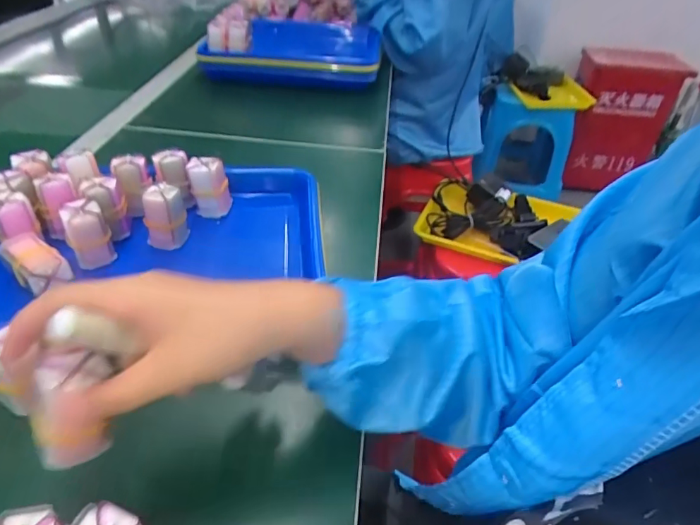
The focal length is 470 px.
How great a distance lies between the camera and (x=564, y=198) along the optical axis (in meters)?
2.055

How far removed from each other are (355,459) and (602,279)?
22.8 centimetres

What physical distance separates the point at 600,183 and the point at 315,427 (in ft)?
6.885

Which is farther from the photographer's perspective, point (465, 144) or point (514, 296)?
point (465, 144)

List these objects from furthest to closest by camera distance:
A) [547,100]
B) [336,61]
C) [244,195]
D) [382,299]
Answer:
[547,100], [336,61], [244,195], [382,299]

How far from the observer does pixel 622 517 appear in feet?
0.658

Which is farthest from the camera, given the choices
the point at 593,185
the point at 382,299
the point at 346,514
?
the point at 593,185

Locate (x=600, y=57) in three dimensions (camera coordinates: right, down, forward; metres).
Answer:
(0.981, -0.805, 1.891)

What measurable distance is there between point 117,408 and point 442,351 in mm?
190

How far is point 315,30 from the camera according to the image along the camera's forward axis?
3.458 feet

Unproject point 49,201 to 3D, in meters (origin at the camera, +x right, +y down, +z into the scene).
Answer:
(-0.279, -0.057, 0.428)

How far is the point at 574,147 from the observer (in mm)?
1933

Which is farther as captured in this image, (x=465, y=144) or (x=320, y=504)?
(x=465, y=144)

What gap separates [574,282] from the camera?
0.924 ft

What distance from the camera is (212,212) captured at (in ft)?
1.632

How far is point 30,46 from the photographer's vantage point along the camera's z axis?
7.280ft

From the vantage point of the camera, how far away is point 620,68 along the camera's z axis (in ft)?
5.892

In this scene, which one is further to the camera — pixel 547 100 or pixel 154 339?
pixel 547 100

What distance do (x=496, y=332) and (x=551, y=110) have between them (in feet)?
5.543

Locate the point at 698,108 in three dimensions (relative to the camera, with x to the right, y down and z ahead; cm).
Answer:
(138.5, -61.3, 192.9)

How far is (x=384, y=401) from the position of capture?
300 millimetres

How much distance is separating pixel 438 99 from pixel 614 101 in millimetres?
1069

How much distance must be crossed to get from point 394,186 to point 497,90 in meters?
0.728
